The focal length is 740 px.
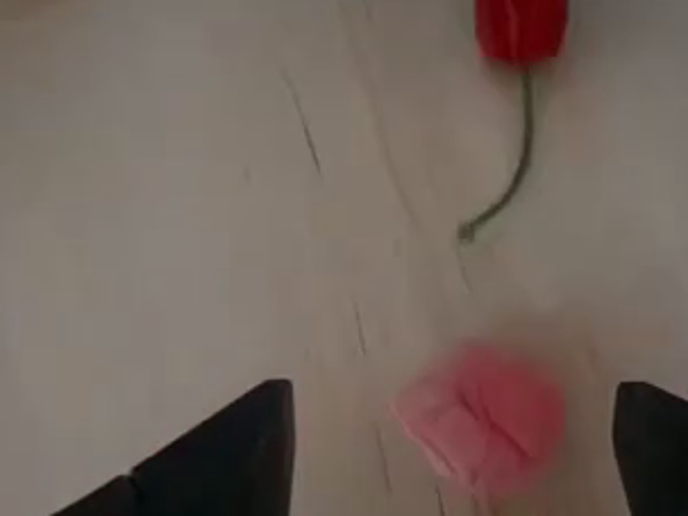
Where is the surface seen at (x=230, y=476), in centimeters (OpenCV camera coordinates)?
(-1.1, 2.2, 7.5)

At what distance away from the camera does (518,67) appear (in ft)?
0.477

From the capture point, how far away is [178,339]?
0.156 meters

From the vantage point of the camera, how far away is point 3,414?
0.537 ft

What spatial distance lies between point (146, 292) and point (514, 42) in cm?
9.1

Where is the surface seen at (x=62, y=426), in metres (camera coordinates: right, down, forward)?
(-0.060, 0.036, 0.159)

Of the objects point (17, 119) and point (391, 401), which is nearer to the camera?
point (391, 401)

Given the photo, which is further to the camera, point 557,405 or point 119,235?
point 119,235

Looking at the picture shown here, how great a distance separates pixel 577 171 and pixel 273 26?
0.239 feet

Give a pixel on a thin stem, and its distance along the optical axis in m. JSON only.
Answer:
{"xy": [525, 137], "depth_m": 0.144}

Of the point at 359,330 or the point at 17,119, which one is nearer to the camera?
the point at 359,330

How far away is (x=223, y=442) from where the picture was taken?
8.2cm

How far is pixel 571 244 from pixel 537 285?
0.010 metres

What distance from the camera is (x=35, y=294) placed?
16.7 cm

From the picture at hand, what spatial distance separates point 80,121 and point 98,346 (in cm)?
5.2

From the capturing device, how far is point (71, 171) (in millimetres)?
170

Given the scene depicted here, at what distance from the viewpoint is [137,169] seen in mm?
166

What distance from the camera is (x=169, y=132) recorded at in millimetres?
165
